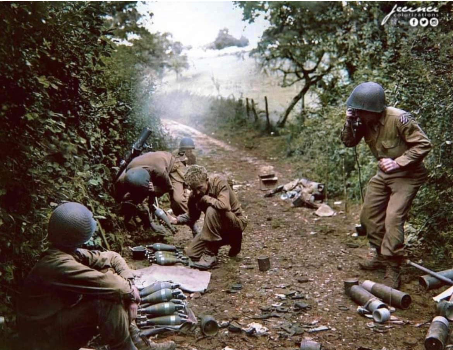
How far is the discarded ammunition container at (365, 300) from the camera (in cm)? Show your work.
Edges: (353, 285), (385, 307)
True size ≈ 37.4 cm
Apparent size = √((385 - 353)² + (307 - 285)²) = 39 px
Focal length ≈ 460 px
Depth = focal length × true size / apparent size = 460 × 37.4 / 39 = 441.1 cm
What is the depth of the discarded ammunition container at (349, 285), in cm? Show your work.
Edges: (349, 278), (349, 295)
True size ≈ 17.6 cm
Apparent size = 295 - 278 = 17 px
Depth = focal length × true size / apparent size = 460 × 17.6 / 17 = 476.2 cm
